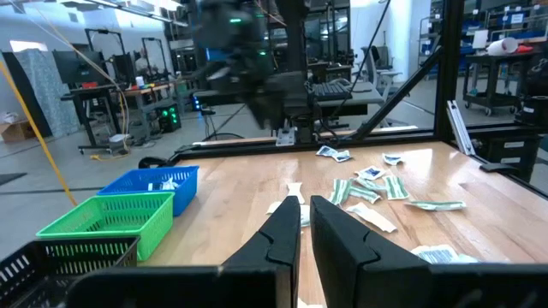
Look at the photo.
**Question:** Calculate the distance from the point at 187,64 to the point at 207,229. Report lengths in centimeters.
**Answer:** 408.4 cm

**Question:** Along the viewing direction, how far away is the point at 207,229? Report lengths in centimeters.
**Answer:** 44.0 cm

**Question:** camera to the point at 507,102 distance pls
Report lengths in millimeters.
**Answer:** 3079 mm

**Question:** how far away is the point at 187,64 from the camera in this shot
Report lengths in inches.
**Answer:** 159.8 in

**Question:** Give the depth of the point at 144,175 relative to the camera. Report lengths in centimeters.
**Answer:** 56.9 cm

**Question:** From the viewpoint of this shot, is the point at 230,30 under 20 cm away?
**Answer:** No

